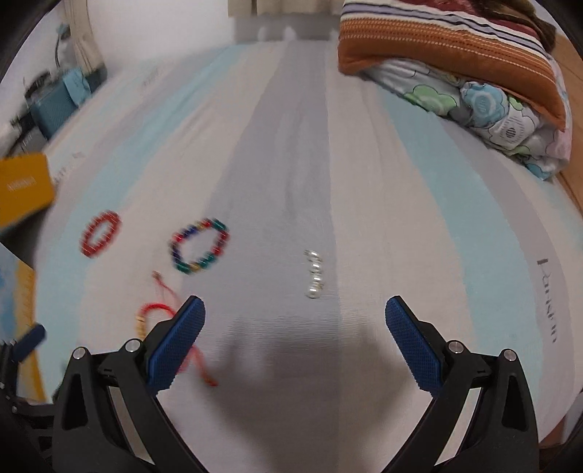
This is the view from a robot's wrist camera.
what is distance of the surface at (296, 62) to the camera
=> About 0.551 m.
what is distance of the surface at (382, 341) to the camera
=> About 0.172 m.
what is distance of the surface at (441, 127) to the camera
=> About 0.407 m.
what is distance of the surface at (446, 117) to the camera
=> About 0.447 m.
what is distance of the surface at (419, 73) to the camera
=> About 0.399 m.
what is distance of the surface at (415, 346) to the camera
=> About 0.075 m.
